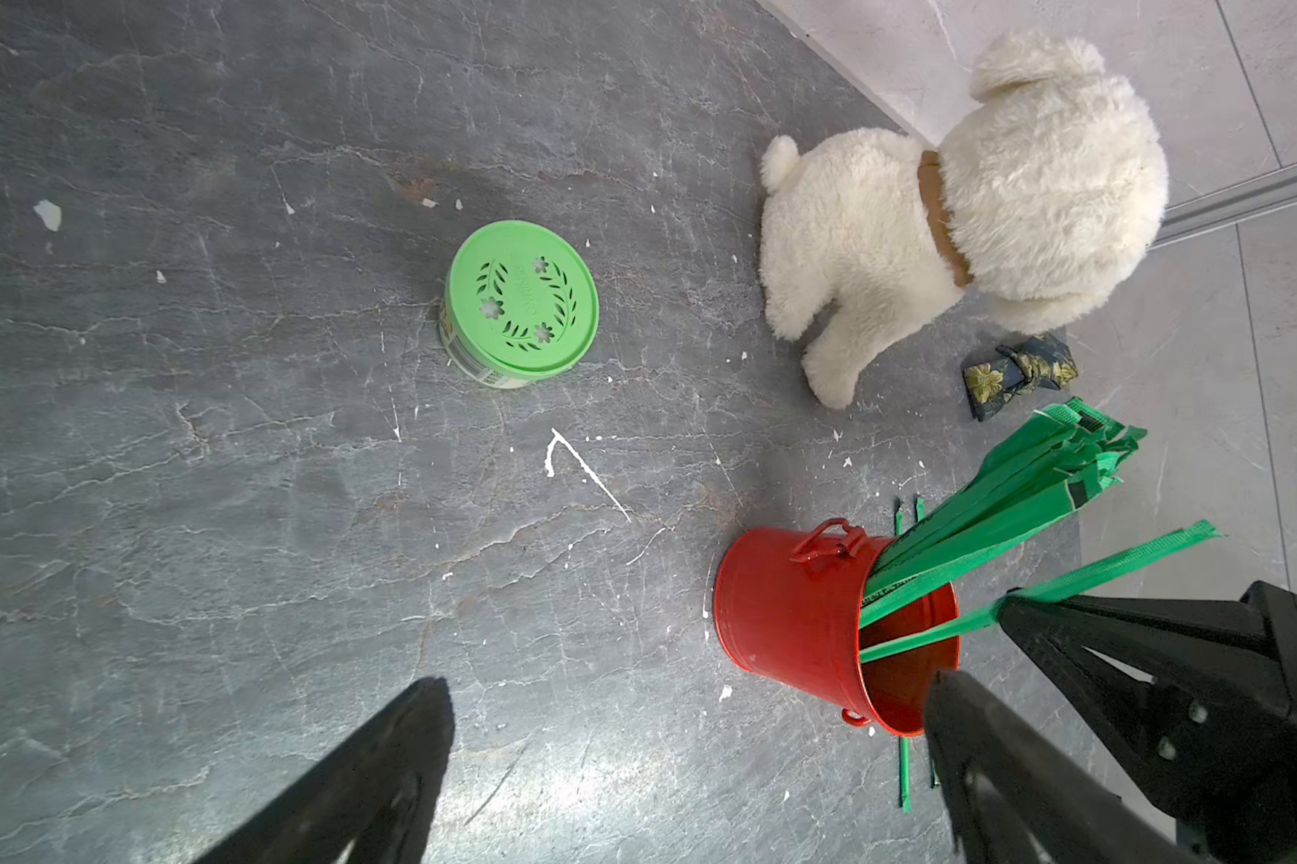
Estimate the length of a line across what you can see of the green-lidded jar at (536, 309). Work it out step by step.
True size: about 6.7 cm
Edges: (446, 291), (597, 322)
Size in pixels = sqrt((597 - 446)^2 + (322 - 291)^2) = 154 px
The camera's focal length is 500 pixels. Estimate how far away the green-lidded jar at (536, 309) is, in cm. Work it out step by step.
Depth = focal length * true size / size in pixels = 500 * 6.7 / 154 = 21.8 cm
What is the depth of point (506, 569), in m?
0.256
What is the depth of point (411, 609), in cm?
23.1
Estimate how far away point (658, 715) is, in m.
0.295
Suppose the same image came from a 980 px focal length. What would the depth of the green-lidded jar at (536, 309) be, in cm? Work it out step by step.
Depth = focal length * true size / size in pixels = 980 * 6.7 / 154 = 42.6 cm
